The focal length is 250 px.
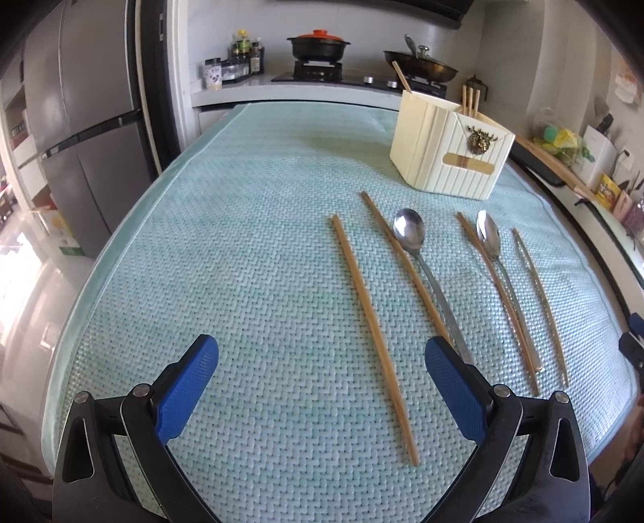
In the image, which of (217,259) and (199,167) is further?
(199,167)

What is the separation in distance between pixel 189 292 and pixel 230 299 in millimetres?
39

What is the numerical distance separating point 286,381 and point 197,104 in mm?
827

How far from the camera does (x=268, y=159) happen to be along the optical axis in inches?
13.48

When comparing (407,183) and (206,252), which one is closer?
(206,252)

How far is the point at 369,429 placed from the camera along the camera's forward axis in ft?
0.415

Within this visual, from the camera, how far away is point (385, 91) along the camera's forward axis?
2.142 ft

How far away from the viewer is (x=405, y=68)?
687mm

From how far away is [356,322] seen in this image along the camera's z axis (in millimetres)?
180

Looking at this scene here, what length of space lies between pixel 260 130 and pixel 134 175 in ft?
2.087

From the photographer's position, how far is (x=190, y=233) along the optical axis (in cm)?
23.2

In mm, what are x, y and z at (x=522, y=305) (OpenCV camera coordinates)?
(214, 41, 197)

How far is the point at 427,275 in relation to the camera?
21.0cm

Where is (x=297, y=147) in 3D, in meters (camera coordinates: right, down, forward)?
(-0.037, -0.198, 0.379)

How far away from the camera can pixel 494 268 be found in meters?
0.228

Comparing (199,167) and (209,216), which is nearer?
(209,216)

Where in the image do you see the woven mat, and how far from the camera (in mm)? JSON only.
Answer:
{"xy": [242, 241], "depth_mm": 226}

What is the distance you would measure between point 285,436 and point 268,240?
0.168 metres
